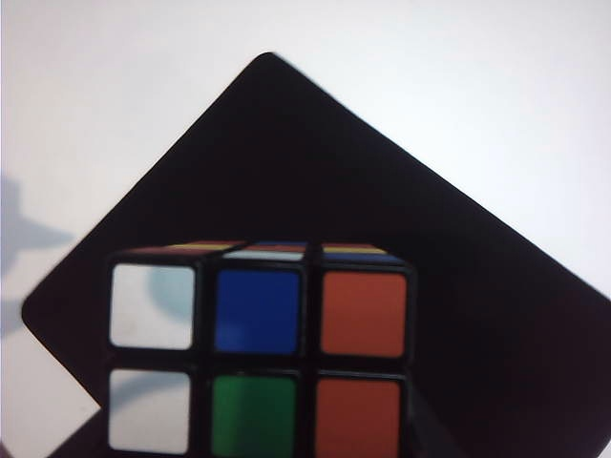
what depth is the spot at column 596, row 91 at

The distance between the lens and the spot at column 596, row 91 is 322 mm.

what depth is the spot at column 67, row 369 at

The distance between the lens and the spot at column 67, row 369 is 320 mm.

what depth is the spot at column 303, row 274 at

The distance between the lens and the spot at column 303, row 274 is 77 mm.

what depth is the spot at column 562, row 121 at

The distance between the lens and the spot at column 562, row 121 is 320 mm.

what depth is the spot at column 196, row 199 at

The distance between the lens and the spot at column 196, row 199 is 339 mm.

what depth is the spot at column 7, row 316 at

The distance between the lens and the spot at column 7, row 316 is 339 mm.

